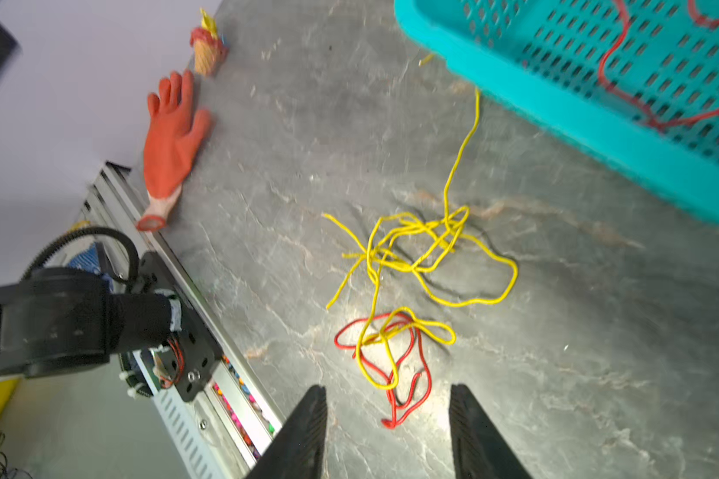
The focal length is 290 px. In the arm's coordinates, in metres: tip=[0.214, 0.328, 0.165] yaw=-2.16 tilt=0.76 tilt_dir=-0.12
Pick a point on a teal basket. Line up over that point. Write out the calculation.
Teal basket: pixel (526, 40)
Spot straight below the gripper: (461, 337)
Offset right in the image: about 0.068 m
Offset up in the image: about 0.228 m
Image right, in the arm's axes = (cos(yaw), sin(yaw)) = (cos(-2.16), sin(-2.16)) = (-0.556, -0.831)
Image up, in the arm's axes = (-sin(yaw), cos(yaw)) = (0.831, -0.556)
Move = offset right * image right + offset up * image up = 0.068 * (-0.556, -0.831) + 0.228 * (0.831, -0.556) = (0.152, -0.183) m
New position = tip + move = (0.214, 0.328) + (0.152, -0.183) = (0.366, 0.145) m
Length of the move = sqrt(0.152^2 + (-0.183)^2) = 0.238 m
Lined up before moving (within 0.02 m)? 0.238 >= 0.02, so no
